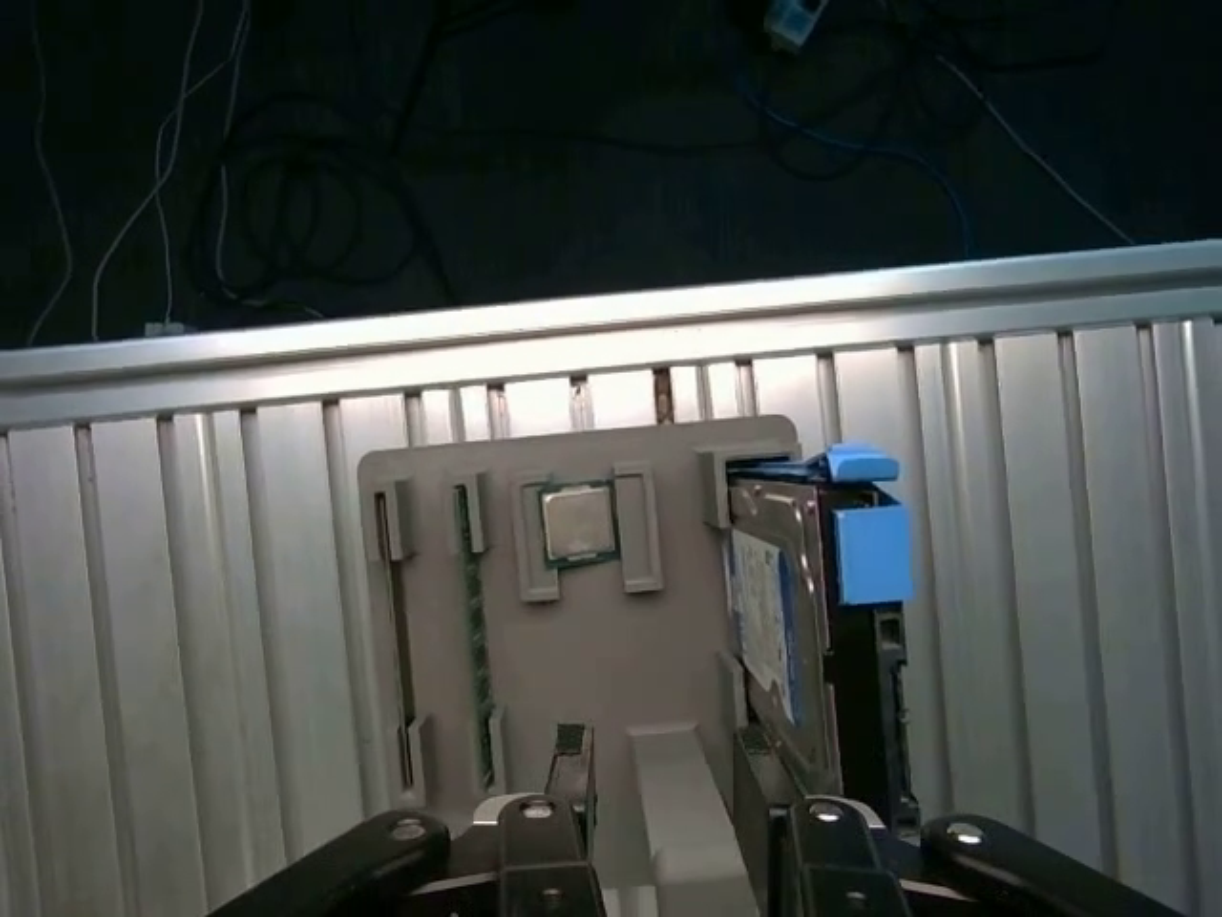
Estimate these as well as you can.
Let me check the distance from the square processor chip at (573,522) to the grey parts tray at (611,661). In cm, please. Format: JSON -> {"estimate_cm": 7}
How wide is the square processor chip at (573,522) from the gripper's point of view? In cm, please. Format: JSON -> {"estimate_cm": 3}
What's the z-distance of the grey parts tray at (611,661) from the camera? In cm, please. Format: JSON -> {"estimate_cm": 35}
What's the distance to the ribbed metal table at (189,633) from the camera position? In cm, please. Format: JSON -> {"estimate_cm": 36}
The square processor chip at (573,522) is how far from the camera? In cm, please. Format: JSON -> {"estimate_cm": 35}
